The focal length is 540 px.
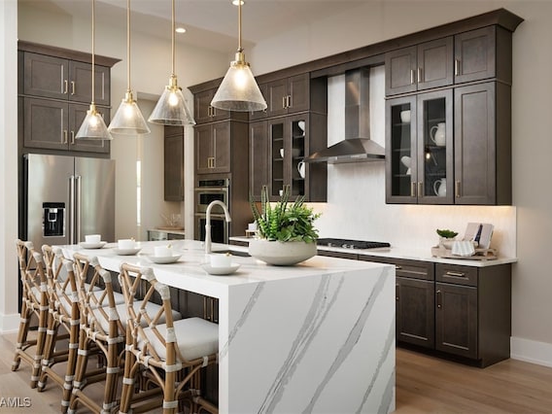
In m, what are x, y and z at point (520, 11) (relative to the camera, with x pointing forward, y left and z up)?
(4.37, -1.99, 1.59)

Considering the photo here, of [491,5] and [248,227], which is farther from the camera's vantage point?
[248,227]

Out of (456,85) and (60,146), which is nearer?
(456,85)

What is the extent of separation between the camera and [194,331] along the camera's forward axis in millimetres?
2769

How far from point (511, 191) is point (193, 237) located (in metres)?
3.98

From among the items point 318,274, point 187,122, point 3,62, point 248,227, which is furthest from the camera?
point 248,227

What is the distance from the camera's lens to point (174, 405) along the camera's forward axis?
99.1 inches

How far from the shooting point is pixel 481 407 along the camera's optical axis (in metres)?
3.34

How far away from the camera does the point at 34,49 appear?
5414 mm

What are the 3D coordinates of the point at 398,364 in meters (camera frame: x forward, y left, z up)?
(4.22, -0.96, -1.24)

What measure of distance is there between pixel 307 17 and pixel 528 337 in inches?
160

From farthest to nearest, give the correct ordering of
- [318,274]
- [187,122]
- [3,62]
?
1. [3,62]
2. [187,122]
3. [318,274]

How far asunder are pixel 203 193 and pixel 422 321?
3.44 metres

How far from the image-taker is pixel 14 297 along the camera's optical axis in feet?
17.3

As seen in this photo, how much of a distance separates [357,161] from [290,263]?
2714 millimetres

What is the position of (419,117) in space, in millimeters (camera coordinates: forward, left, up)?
(4686, -1248, 782)

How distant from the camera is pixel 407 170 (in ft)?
15.9

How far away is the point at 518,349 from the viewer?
14.4 ft

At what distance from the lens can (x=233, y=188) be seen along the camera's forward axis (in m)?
6.47

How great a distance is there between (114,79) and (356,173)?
10.4ft

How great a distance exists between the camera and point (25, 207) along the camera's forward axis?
5343 millimetres

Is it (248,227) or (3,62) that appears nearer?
(3,62)

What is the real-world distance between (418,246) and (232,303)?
10.1 feet
